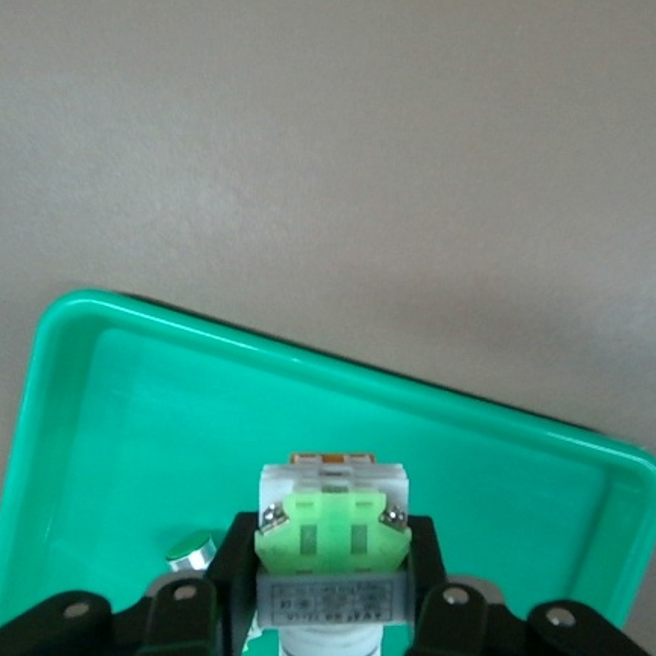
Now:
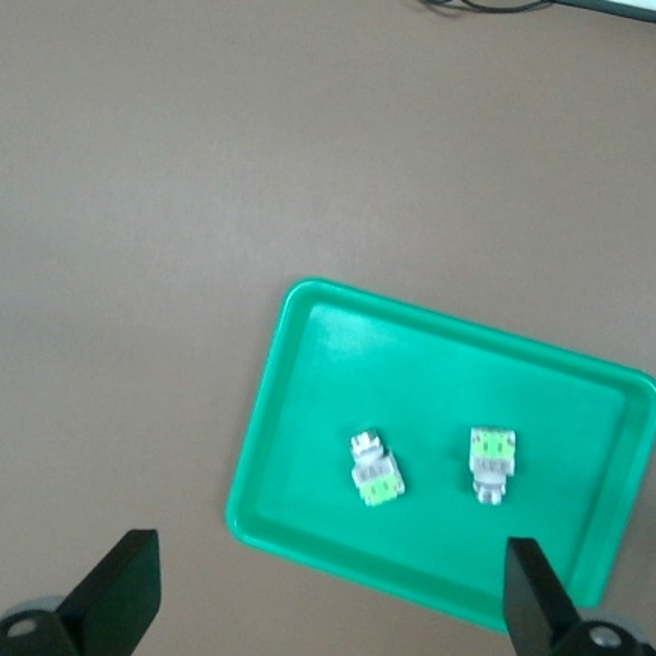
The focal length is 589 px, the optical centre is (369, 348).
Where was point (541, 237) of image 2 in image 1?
[483, 221]
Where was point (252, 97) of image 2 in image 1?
out of view
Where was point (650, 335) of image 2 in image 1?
[648, 383]
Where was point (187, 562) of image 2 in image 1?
out of view
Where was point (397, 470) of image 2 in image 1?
hidden
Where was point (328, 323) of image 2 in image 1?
[127, 363]
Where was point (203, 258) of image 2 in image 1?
out of view
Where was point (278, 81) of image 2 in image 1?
out of view
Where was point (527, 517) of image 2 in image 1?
hidden
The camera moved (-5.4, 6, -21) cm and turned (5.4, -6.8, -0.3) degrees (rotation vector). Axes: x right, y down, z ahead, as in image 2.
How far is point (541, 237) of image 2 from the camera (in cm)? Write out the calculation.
In image 1: (483, 221)
Lens distortion: small
Without the rotation = (483, 221) rotated by (-5.4, 6.8, 0.3) degrees = (556, 276)
Shift in y = 276 - 237 = 39 px
Pixels from centre = 276 - 348 = -72 px
Depth = (focal length * move down - pixels from centre * move ahead) / shift = (589 * 6 - (-72) * (-21)) / 39 = (3534 - 1512) / 39 = 2022 / 39 = 51.8 cm
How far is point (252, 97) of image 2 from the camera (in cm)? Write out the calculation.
In image 1: out of view, so can't triangulate
Depth: about 53.5 cm
